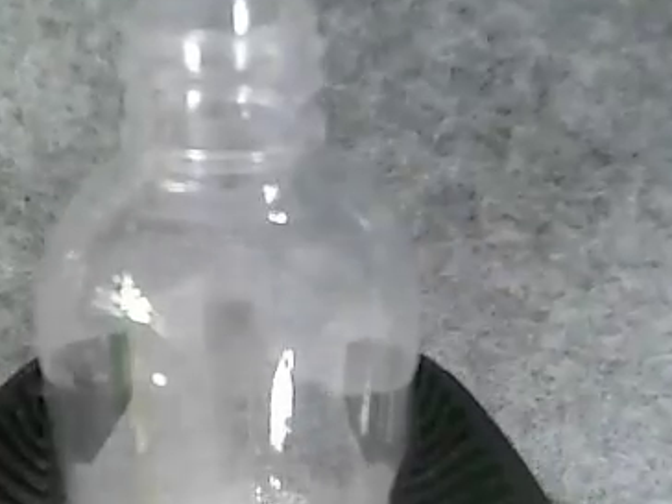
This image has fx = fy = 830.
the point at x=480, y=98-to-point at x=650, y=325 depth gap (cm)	2.1
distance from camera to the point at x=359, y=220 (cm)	13.2
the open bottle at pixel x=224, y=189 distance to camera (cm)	12.0
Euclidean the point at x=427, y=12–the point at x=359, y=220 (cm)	3.3
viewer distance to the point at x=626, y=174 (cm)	13.9
